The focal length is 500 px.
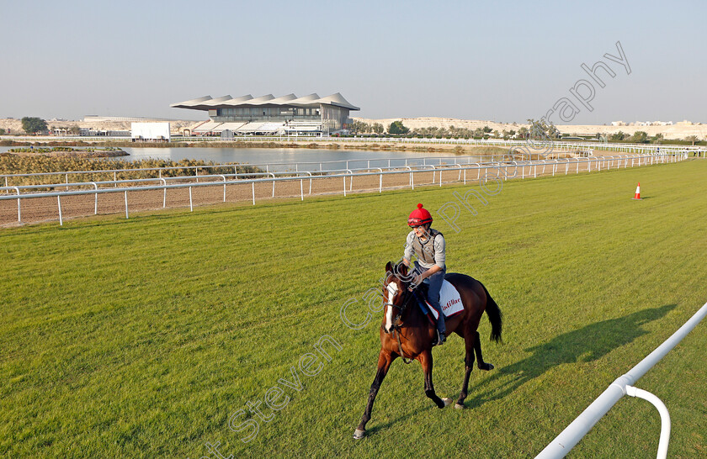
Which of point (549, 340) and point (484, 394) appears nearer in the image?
point (484, 394)

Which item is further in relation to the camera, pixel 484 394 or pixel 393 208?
pixel 393 208

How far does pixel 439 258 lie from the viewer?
4.29m

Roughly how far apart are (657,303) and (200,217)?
10.6m

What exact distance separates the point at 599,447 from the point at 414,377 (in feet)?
5.63

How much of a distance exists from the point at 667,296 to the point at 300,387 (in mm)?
5758

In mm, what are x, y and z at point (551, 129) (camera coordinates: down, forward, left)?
(-5302, 26609, -10450)

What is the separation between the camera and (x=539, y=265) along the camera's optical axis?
911 centimetres

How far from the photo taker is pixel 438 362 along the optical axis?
17.5 ft

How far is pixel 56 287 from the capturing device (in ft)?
24.5

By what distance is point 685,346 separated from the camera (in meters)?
5.72

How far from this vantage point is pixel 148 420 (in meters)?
4.12

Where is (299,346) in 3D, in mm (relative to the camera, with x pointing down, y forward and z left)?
(1294, 5562, 598)

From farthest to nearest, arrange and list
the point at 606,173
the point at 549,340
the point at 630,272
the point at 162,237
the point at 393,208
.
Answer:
the point at 606,173
the point at 393,208
the point at 162,237
the point at 630,272
the point at 549,340

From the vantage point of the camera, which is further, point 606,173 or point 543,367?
point 606,173

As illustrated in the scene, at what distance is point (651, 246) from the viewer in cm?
1079

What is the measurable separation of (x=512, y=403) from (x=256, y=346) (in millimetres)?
2711

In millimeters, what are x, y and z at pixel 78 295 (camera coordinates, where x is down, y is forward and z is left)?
(938, 7168, 3903)

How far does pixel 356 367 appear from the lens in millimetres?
5113

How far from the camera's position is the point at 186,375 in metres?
4.89

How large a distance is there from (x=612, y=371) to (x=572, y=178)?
24.5 m

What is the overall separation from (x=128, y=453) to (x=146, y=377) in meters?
1.20

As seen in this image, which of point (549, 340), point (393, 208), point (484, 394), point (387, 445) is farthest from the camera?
point (393, 208)
